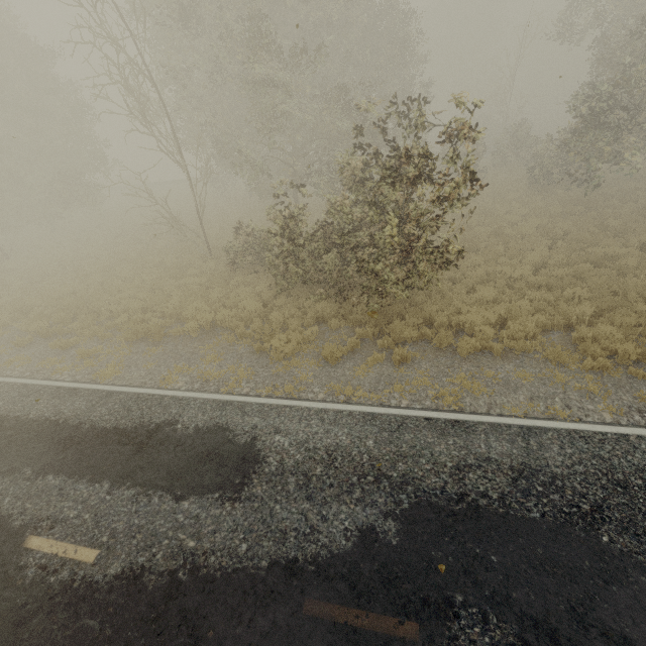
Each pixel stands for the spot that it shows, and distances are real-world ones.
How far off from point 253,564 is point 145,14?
16.6 m

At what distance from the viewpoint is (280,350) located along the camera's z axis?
9.09 meters

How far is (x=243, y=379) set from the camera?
8805 mm

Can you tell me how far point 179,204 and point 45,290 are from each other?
52.7ft

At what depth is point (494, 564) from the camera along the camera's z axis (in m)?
4.52

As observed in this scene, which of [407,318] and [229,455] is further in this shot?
[407,318]

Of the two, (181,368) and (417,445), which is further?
(181,368)

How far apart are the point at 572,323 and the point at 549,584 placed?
7310 millimetres

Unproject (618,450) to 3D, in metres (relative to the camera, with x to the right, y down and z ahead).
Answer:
(5.27, 2.28, 5.77)

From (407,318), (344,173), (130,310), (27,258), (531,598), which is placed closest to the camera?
(531,598)

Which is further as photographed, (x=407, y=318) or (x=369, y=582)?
(x=407, y=318)

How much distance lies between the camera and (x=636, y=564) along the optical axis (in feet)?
14.3

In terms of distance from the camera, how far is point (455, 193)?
649 cm

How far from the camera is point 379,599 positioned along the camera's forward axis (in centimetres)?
435

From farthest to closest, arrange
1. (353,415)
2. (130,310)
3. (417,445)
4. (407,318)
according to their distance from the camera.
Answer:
(130,310)
(407,318)
(353,415)
(417,445)

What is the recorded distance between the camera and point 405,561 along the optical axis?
467cm

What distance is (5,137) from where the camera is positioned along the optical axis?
22.3m

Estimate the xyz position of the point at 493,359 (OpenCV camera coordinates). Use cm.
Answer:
(439, 95, 833)

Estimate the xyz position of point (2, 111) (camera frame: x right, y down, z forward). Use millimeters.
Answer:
(-20076, -13247, 20234)

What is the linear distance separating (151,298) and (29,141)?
19.6 m

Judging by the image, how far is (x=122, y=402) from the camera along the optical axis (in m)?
8.30

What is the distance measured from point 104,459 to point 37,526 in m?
1.37

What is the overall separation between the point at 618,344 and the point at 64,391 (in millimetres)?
14243
